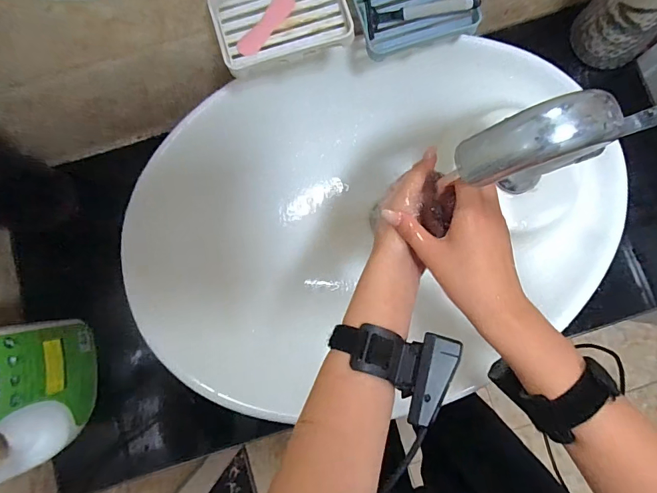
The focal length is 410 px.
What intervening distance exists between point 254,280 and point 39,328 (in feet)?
0.83

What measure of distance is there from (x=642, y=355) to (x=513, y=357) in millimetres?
1212

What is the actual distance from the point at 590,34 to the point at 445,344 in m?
0.53

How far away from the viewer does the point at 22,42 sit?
0.40 meters

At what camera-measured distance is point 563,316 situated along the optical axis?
0.44m

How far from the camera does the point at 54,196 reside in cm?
61.9

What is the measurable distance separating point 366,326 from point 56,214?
0.54 m

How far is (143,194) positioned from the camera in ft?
1.53

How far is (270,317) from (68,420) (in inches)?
10.86

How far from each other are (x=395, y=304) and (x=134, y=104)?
0.46m

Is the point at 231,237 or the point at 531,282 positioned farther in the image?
the point at 231,237

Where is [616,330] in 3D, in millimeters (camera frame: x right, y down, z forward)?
(860, 248, 1170)

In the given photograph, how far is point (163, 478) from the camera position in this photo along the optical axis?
2.729 ft

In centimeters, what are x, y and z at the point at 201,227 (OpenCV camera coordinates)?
(-15.3, -2.5, 50.4)

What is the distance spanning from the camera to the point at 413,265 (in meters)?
0.35

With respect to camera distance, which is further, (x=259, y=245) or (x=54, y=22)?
(x=259, y=245)

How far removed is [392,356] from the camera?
1.030ft

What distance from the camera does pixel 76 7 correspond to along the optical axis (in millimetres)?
373

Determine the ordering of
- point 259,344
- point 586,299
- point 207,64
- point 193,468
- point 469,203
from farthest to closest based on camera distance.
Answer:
1. point 193,468
2. point 259,344
3. point 207,64
4. point 586,299
5. point 469,203

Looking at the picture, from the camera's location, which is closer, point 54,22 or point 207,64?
point 54,22

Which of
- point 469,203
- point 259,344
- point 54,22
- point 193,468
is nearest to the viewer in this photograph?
point 469,203

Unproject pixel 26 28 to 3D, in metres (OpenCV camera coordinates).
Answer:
(-0.278, -0.202, 0.382)

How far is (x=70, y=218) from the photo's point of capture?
64.3cm
